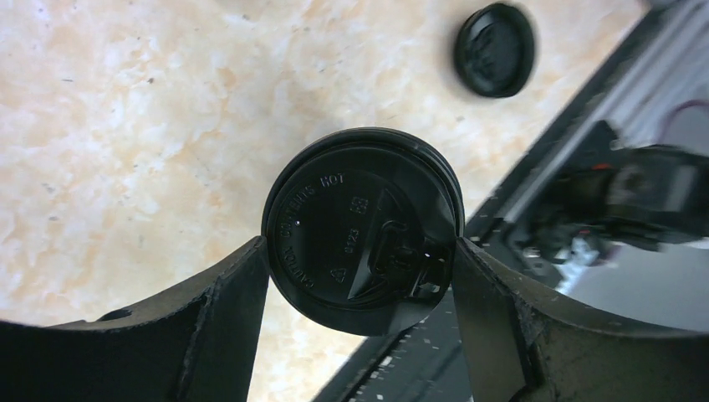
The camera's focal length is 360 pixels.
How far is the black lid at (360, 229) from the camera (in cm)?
15.4
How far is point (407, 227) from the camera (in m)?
0.144
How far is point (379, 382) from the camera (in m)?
0.390
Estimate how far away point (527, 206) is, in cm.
41.7
